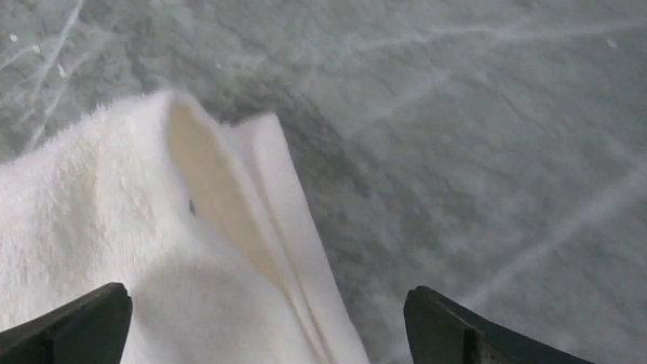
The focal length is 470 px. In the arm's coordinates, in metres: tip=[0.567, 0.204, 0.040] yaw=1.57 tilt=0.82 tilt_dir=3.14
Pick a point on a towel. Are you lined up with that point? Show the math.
Towel: pixel (153, 201)
Where the gripper would land if lowered straight down: (268, 289)
Gap right in the image ≈ -0.037 m
Gap up in the image ≈ 0.029 m
Image right, in the arm's axes = (cos(yaw), sin(yaw)) = (cos(1.57), sin(1.57)) = (0.001, 1.000)
Image up, in the arm's axes = (-sin(yaw), cos(yaw)) = (-1.000, 0.001)
Move = gap right × image right + gap up × image up = -0.037 × (0.001, 1.000) + 0.029 × (-1.000, 0.001) = (-0.029, -0.037) m
Target = tip + move = (0.567, 0.204) + (-0.029, -0.037) = (0.538, 0.167) m
Length of the move = √((-0.029)² + (-0.037)²) = 0.047 m
Lined up (within 0.02 m)? 0.047 ≥ 0.02, so no
